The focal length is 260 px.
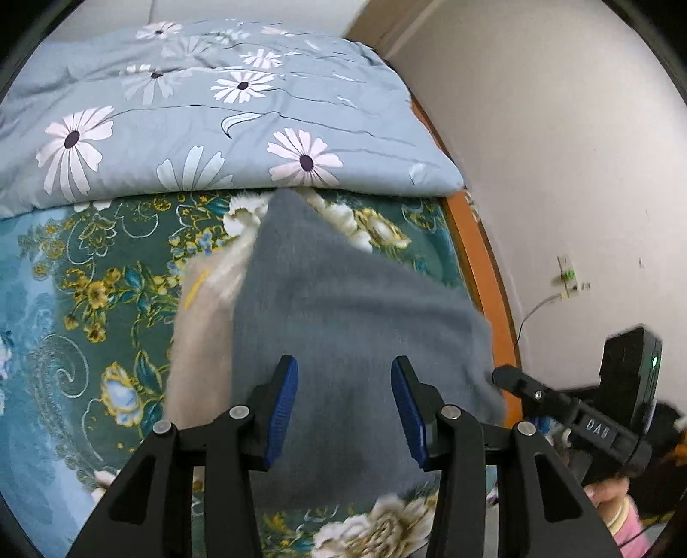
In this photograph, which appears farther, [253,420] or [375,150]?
[375,150]

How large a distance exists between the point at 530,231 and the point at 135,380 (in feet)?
4.947

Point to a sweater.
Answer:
[344, 326]

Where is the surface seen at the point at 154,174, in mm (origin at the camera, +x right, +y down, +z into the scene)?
(-289, -180, 297)

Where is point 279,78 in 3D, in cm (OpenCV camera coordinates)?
(-13.6, -45.6, 41.2)

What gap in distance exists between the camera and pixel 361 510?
1.046 ft

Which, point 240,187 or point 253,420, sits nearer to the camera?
point 253,420

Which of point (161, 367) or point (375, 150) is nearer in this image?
point (161, 367)

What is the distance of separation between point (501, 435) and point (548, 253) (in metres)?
1.336

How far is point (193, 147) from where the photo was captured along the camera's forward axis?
0.319 metres

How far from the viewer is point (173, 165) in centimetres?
30.7

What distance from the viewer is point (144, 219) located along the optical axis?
30.4 centimetres

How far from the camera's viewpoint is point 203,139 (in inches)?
12.86

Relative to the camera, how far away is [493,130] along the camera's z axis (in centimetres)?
107.6

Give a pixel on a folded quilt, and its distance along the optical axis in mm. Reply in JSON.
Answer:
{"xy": [193, 120], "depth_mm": 319}

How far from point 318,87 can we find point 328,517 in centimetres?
80.7

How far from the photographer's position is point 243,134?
35.5cm

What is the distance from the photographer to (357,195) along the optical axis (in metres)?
0.466

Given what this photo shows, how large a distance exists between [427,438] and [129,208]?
454mm
